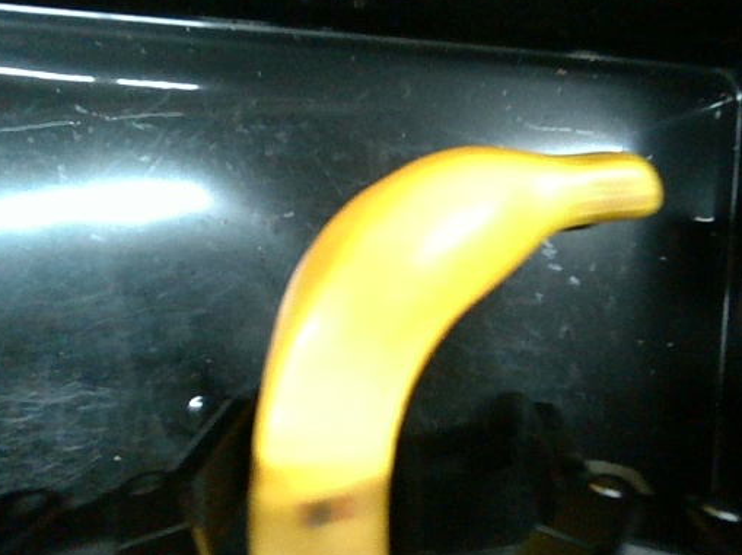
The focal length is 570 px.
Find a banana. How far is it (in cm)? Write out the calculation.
Pixel: (381, 327)
Endpoints: (247, 548), (539, 153)
Apparent size = √((539 − 247)² + (548 − 153)²) = 491 px
Real size ≈ 10.9 cm
Distance = focal length × real size ÷ apparent size = 570 × 10.9 ÷ 491 = 12.7 cm
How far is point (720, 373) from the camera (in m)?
0.165
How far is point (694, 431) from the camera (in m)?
0.164
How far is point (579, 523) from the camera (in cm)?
9.8
